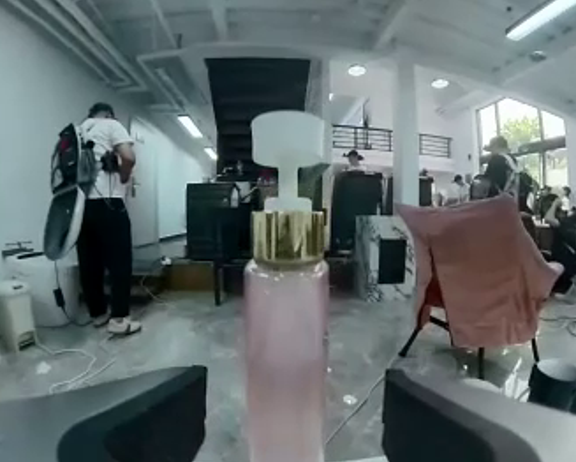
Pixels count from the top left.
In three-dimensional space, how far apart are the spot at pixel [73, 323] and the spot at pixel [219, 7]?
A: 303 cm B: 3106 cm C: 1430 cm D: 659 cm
A
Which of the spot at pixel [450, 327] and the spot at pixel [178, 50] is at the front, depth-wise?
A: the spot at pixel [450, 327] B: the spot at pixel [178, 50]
A
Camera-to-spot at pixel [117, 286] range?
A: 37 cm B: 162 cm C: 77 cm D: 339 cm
B
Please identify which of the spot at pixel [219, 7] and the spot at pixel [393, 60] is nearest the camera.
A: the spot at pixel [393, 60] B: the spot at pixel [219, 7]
B
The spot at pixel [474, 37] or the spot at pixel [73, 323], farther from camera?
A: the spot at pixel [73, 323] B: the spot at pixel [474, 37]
B
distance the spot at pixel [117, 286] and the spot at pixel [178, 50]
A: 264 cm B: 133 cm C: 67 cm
A
